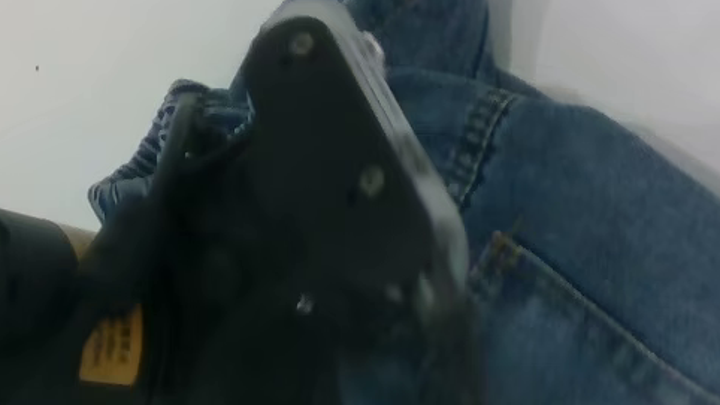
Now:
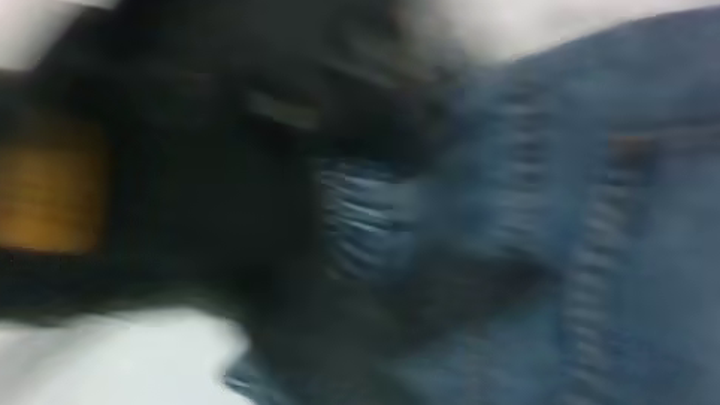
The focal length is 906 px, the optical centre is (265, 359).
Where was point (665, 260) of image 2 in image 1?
[545, 321]
